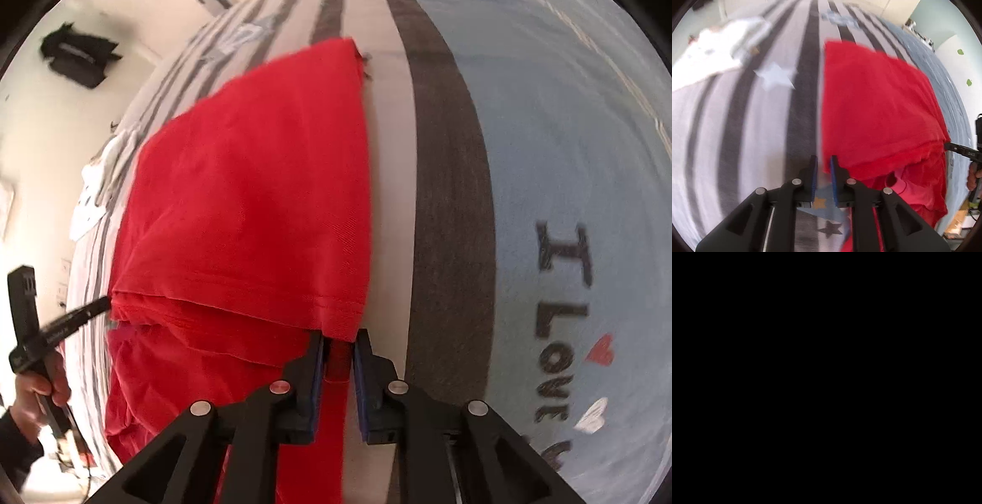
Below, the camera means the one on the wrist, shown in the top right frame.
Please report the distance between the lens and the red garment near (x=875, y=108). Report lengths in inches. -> approximately 6.1 inches
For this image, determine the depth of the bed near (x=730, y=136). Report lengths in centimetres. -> approximately 12.5 centimetres
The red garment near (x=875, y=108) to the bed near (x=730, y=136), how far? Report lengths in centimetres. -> approximately 20.7 centimetres
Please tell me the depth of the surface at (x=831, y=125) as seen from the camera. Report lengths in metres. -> approximately 0.146 metres
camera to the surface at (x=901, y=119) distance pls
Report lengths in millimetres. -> approximately 153 millimetres
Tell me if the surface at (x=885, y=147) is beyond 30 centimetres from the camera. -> no
